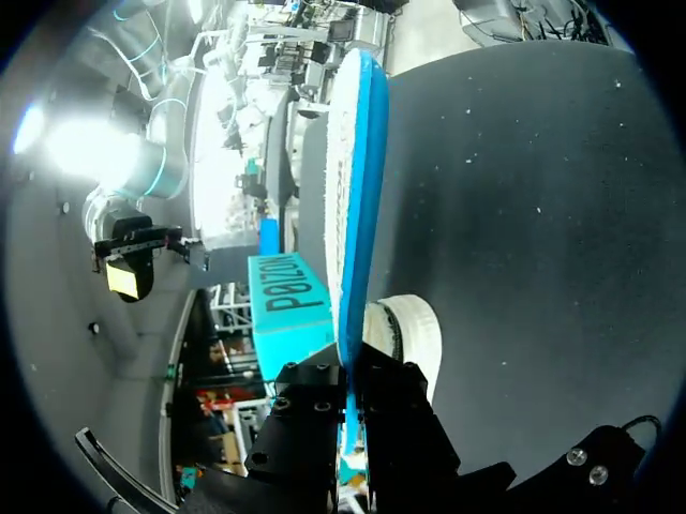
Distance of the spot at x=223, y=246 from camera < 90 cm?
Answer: No.
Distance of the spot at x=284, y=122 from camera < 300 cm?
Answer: Yes.
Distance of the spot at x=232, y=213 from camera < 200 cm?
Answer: No.
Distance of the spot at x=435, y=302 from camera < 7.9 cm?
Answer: No.
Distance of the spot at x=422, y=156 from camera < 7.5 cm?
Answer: No.
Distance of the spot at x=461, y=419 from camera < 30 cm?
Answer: Yes.
